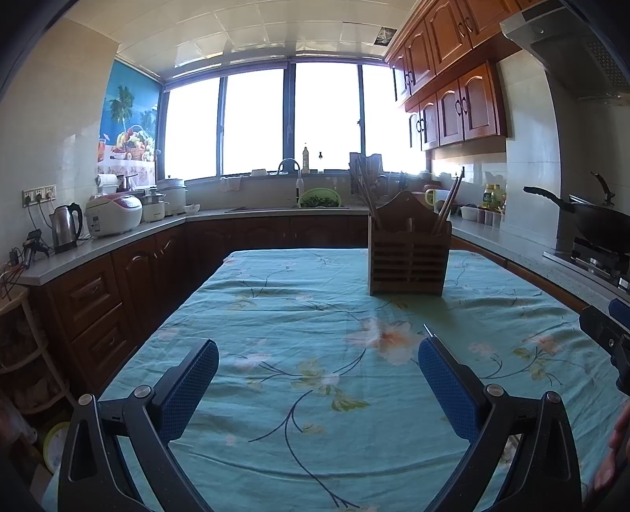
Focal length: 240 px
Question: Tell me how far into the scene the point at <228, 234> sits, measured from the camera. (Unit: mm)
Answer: 1519 mm

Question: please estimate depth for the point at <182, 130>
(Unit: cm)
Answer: 174.0 cm

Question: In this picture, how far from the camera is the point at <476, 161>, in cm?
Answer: 130.5 cm

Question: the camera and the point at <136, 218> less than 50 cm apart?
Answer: No

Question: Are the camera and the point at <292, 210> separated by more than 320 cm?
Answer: No

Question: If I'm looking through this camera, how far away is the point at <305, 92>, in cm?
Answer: 182.1 cm

